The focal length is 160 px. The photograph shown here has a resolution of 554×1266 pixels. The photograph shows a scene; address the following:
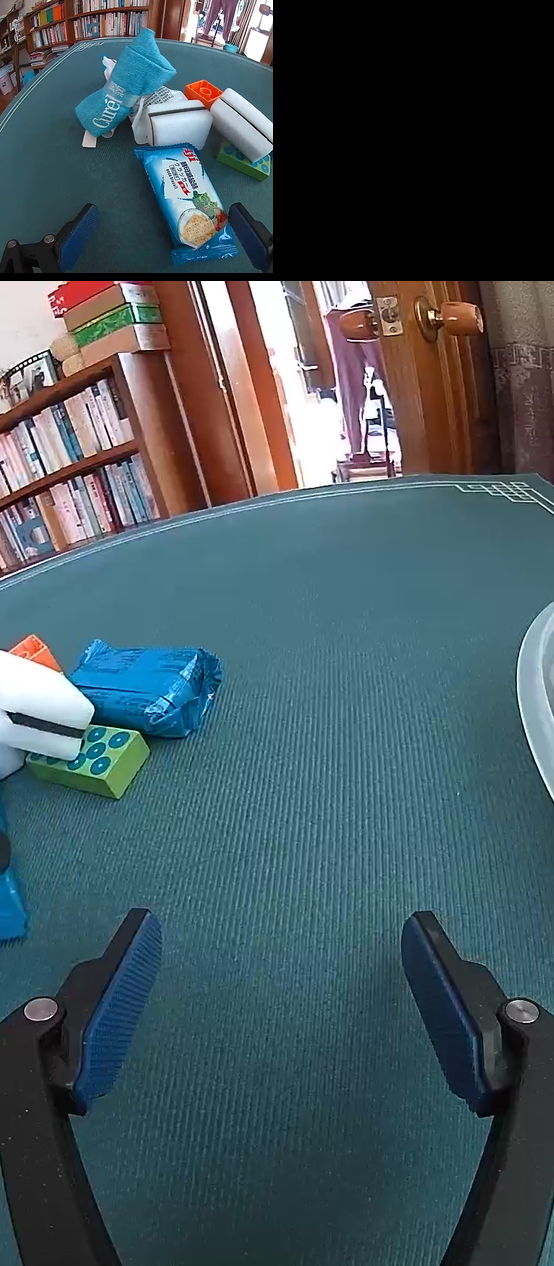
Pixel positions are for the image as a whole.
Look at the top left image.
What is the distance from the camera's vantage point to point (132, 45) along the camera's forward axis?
103 mm

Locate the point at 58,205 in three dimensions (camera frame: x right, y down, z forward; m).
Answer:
(-0.075, 0.059, 0.123)

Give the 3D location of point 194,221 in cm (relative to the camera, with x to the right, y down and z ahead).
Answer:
(3.6, 5.5, 8.8)

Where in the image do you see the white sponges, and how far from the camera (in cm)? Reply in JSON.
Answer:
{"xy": [179, 124], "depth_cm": 12.0}

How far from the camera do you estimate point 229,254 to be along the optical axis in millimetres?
74

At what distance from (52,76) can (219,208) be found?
0.364 m

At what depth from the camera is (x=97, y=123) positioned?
0.453 ft

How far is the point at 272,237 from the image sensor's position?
4.6cm

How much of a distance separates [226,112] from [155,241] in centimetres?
11.4

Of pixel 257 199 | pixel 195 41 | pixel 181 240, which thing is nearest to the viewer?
pixel 181 240

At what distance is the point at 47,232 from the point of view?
0.106 m

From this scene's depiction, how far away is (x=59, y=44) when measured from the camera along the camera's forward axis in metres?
1.294

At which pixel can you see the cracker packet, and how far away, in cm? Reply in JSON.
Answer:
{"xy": [187, 196], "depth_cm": 9.8}

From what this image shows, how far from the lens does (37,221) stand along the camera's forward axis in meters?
0.112

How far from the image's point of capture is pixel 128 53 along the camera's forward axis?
0.343 feet

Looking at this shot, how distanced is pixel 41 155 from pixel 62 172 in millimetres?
42

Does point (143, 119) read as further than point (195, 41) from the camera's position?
No

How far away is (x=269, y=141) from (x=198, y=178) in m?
0.064

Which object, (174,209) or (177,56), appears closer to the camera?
(174,209)

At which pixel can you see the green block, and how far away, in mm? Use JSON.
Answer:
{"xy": [244, 163], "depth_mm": 123}
